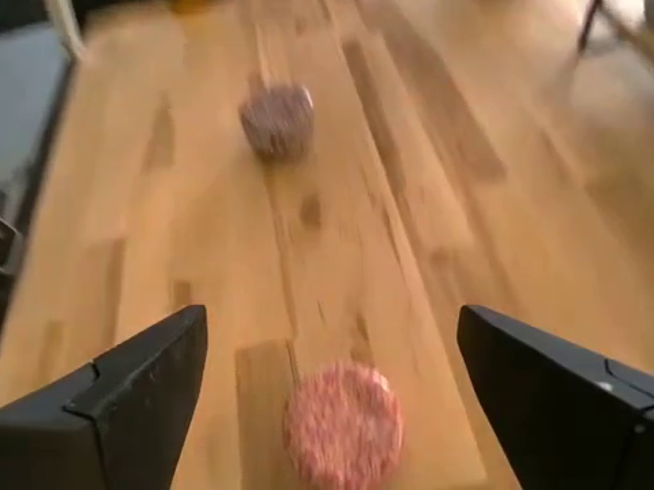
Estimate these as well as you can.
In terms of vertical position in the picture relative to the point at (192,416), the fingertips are further up.
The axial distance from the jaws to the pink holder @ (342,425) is 8cm.
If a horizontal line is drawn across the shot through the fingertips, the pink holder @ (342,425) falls below it.
